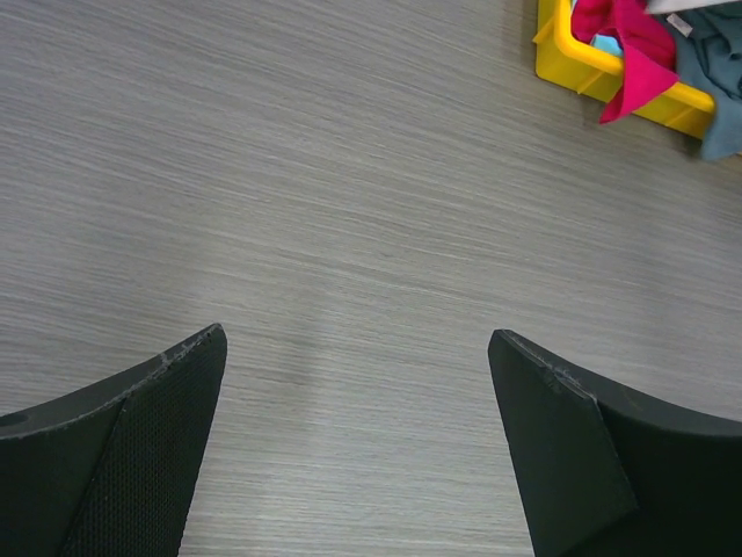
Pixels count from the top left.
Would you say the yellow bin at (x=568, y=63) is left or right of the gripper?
right

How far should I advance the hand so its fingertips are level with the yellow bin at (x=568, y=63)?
0.383 meters

